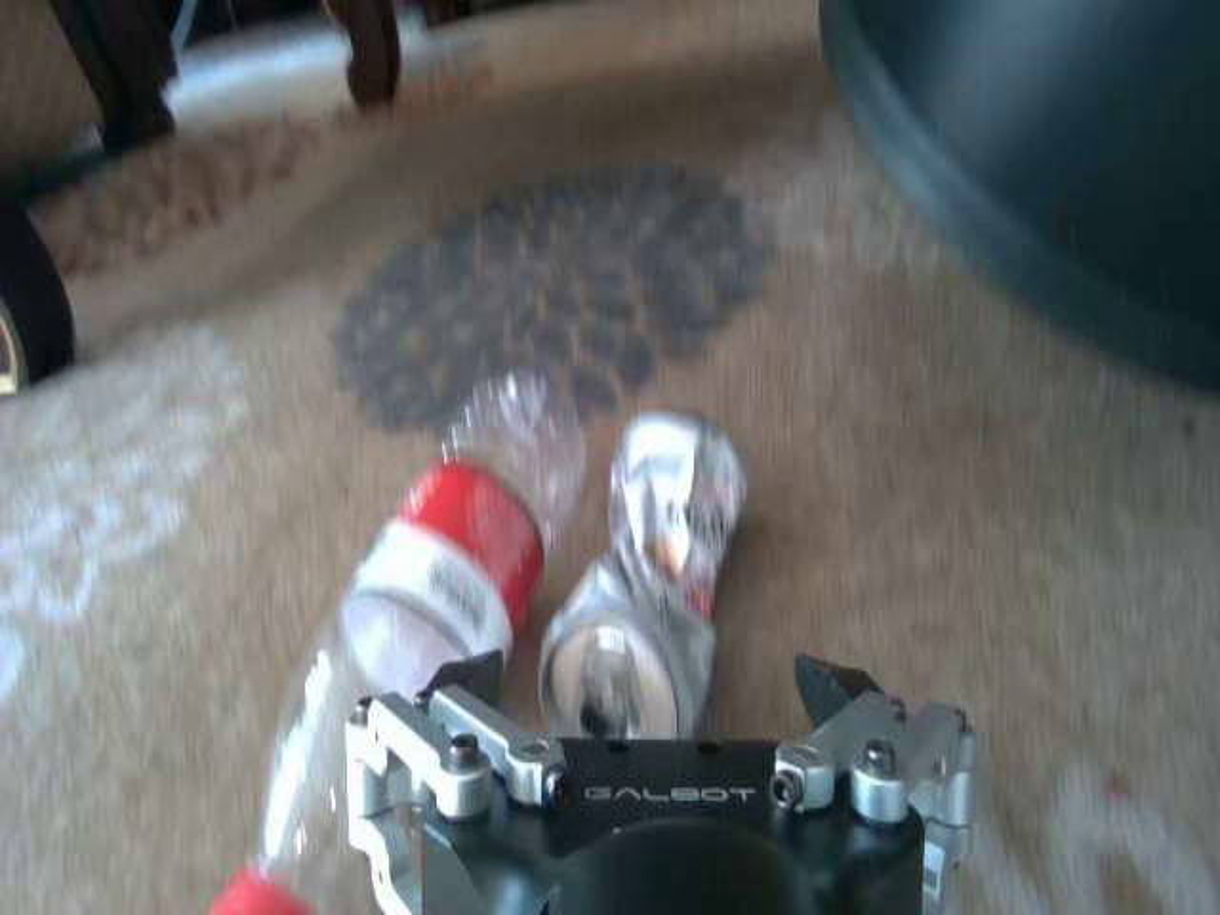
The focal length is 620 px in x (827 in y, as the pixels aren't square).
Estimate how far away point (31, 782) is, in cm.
27.6
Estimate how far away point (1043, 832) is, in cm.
19.5
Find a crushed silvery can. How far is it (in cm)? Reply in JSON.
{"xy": [630, 647], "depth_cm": 21.6}
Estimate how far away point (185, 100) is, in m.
1.422
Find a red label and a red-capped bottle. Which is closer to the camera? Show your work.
Red label: pixel (460, 500), depth: about 24.4 cm
Red-capped bottle: pixel (439, 595), depth: about 22.1 cm
Comparison: 22.1 < 24.4
Closer to the camera: red-capped bottle
